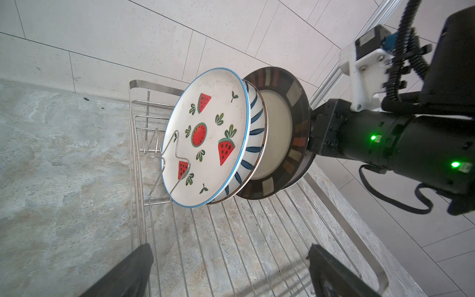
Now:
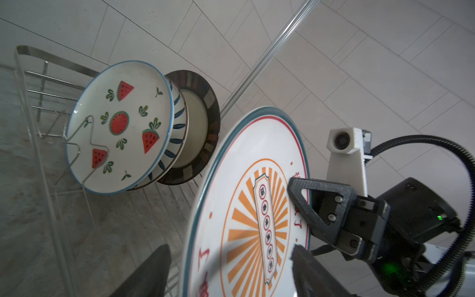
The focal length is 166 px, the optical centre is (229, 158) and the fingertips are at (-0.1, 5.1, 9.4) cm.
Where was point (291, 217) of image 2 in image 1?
out of view
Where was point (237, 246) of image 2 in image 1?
out of view
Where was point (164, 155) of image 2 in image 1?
[240, 166]
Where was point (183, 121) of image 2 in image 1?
[261, 125]
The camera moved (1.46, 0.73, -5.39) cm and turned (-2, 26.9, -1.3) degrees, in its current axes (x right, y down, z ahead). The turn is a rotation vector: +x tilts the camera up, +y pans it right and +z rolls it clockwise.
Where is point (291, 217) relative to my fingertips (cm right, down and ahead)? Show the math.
In image 1: out of view, so can't triangulate
Estimated depth ≈ 17.9 cm
Right of the camera ≈ 6.7 cm
Down from the camera ≈ 6.0 cm
Offset = (right, down, depth) − fingertips = (6.7, 6.0, 17.9) − (-0.1, 5.1, 9.4) = (6.8, 0.9, 8.5) cm
Between the fingers? no
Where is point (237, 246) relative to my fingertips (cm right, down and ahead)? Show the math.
In image 1: out of view, so can't triangulate
Estimated depth ≈ 10.8 cm
Right of the camera ≈ 0.5 cm
Down from the camera ≈ 5.4 cm
Offset = (right, down, depth) − fingertips = (0.5, 5.4, 10.8) − (-0.1, 5.1, 9.4) = (0.6, 0.3, 1.4) cm
Between the fingers? maybe
